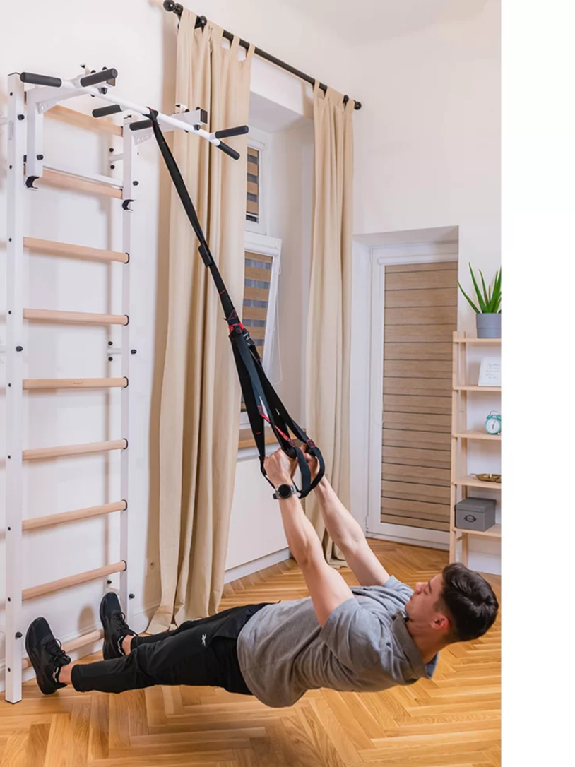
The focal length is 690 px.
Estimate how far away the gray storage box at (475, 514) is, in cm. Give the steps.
Endpoints: (454, 513), (495, 513)
Real span ≈ 22.2 cm
Span in the image = 495 - 454 = 41 px
Distance = focal length · real span / span in the image = 690 · 22.2 / 41 = 373.6 cm
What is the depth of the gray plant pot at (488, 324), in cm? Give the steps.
Endpoints: (488, 312), (488, 338)
Real span ≈ 14.2 cm
Span in the image = 338 - 312 = 26 px
Distance = focal length · real span / span in the image = 690 · 14.2 / 26 = 376.8 cm
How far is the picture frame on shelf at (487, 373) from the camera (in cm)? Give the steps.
Endpoints: (489, 356), (489, 386)
Real span ≈ 16.8 cm
Span in the image = 386 - 356 = 30 px
Distance = focal length · real span / span in the image = 690 · 16.8 / 30 = 386.4 cm
